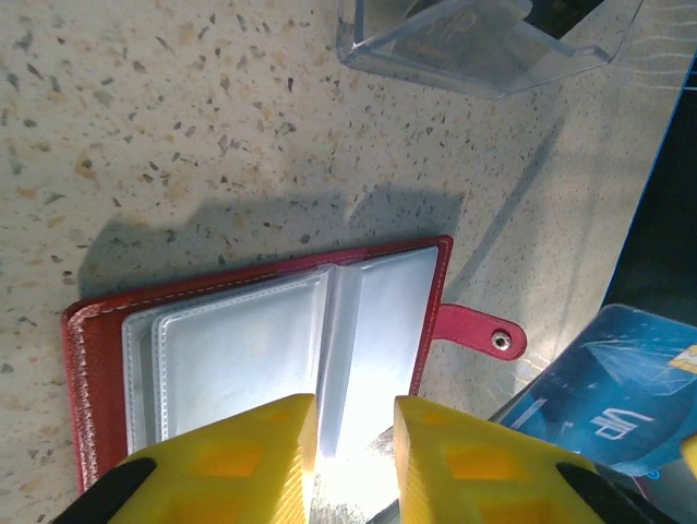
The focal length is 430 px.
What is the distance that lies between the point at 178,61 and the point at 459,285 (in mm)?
184

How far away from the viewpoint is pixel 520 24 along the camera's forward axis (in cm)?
12.2

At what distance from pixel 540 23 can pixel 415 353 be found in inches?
5.75

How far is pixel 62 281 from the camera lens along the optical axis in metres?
0.094

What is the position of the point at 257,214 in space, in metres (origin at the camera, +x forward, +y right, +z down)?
(0.125, -0.027, -0.014)

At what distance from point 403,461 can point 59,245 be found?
0.084 m

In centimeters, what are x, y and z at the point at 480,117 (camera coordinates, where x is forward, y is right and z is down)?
(19.5, 6.1, -6.7)

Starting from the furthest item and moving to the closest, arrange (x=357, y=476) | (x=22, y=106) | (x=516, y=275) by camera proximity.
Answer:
(x=516, y=275) → (x=357, y=476) → (x=22, y=106)

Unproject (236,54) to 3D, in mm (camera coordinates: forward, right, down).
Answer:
(104, -28, -51)

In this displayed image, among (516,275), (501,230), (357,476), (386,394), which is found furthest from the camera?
(516,275)

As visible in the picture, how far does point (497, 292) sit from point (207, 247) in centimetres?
21.8

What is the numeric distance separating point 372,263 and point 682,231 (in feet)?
1.914

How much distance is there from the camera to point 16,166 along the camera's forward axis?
8.1 cm

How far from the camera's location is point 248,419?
0.076 m

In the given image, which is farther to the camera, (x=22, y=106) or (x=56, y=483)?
(x=56, y=483)

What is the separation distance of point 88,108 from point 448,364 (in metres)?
0.233

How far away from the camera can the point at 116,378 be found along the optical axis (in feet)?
0.336

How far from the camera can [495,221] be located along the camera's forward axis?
243 millimetres

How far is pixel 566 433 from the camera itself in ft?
0.500

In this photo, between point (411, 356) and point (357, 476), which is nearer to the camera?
point (411, 356)

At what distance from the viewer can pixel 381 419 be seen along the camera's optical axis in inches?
8.00

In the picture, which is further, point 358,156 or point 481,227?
point 481,227

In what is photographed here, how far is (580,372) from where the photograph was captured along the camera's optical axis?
0.153 metres
